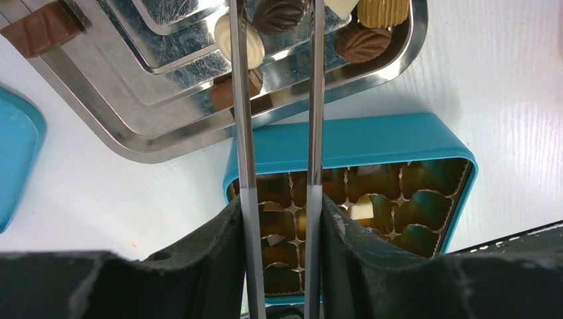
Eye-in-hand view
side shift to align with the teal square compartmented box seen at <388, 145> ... Right 2.9 in
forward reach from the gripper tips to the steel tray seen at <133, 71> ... 4.1 in
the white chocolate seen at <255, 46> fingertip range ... 4.1 in
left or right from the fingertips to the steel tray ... Left
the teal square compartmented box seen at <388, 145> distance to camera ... 7.9 in
